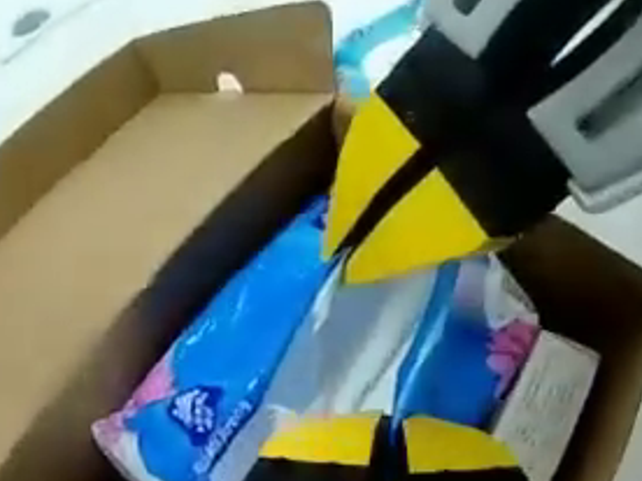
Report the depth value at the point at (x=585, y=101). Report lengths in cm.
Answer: approximately 8.3 cm
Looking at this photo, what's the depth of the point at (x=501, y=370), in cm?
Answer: approximately 13.0 cm
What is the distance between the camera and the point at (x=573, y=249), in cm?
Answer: approximately 16.3 cm
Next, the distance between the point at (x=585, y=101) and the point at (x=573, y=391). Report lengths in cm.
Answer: approximately 11.6 cm
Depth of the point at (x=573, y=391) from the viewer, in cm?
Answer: approximately 15.4 cm
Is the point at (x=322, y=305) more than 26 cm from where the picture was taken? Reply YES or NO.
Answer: NO
